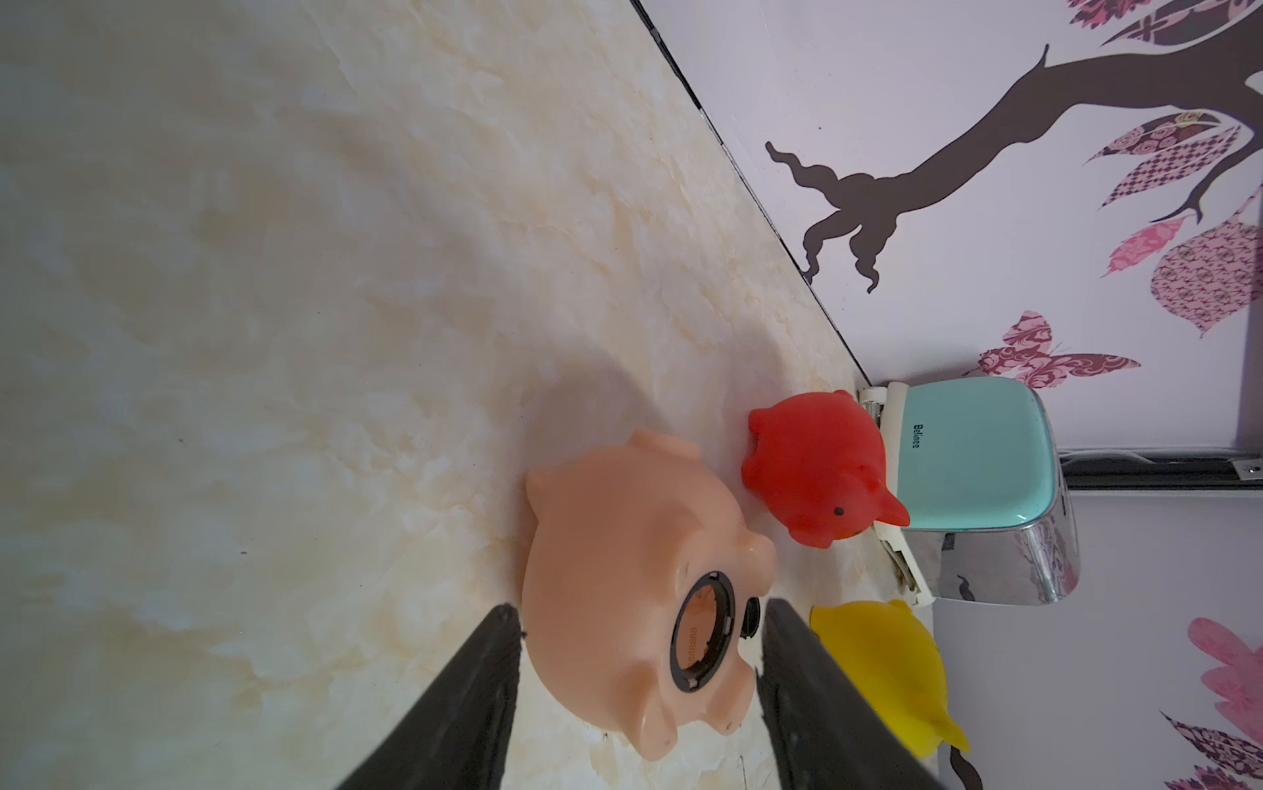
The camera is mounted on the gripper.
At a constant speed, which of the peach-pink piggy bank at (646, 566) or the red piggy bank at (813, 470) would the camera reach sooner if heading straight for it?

the peach-pink piggy bank

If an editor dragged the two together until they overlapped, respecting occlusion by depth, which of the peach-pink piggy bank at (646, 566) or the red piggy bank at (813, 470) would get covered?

the red piggy bank

